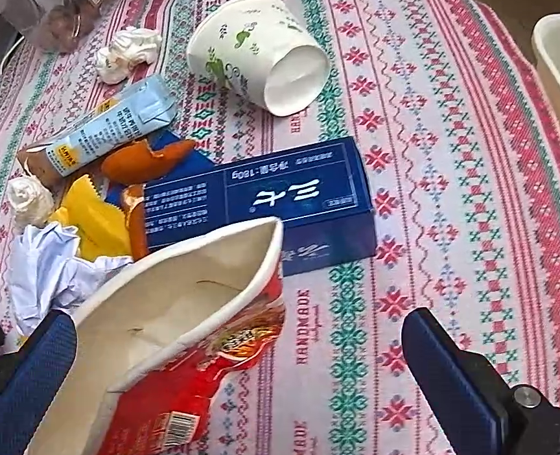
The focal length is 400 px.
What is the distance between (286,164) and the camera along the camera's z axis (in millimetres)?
184

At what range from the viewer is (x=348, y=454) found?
0.178m

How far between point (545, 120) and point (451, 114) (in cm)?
7.0

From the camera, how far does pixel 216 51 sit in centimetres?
24.5

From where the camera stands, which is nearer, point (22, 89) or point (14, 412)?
point (14, 412)

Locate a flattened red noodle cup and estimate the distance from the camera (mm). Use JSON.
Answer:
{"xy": [171, 357], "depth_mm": 130}

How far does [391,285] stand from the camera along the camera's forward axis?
20.7 cm

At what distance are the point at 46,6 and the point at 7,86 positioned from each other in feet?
0.498

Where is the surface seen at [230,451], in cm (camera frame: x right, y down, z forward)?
(-2.4, 12.2, 19.2)

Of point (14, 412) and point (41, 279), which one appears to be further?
point (41, 279)

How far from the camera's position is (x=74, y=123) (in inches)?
11.06

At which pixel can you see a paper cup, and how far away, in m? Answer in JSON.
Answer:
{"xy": [262, 56], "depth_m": 0.223}

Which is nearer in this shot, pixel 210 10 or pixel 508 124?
pixel 508 124

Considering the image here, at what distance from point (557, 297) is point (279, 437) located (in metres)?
0.167

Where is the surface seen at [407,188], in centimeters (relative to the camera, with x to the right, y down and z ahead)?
(7.4, -2.2, 22.4)

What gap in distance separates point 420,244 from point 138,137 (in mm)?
191

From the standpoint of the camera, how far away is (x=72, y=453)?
12.0 cm

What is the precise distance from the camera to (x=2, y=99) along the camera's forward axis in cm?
40.0

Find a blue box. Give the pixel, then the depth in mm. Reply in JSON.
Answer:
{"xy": [262, 201], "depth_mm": 180}

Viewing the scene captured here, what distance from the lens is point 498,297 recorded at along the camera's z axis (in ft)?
0.624
